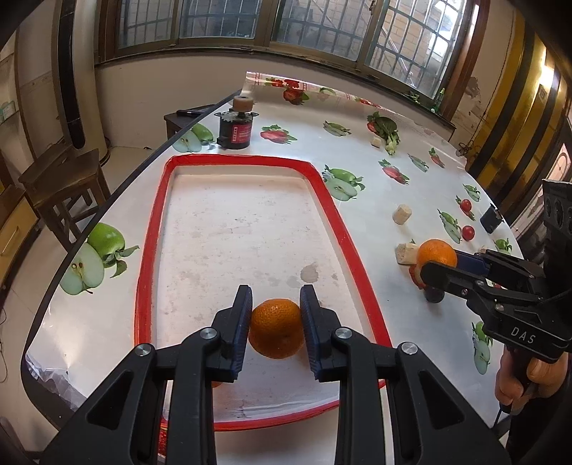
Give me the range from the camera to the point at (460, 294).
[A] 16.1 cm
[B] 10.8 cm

B

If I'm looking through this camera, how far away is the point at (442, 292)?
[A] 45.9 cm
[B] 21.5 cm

B

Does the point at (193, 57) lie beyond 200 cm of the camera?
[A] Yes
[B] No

B

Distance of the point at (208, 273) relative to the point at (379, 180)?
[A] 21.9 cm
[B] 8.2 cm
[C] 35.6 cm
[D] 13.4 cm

C

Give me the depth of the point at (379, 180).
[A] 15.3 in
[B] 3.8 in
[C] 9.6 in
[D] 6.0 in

A

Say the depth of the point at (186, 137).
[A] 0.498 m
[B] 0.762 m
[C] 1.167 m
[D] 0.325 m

D

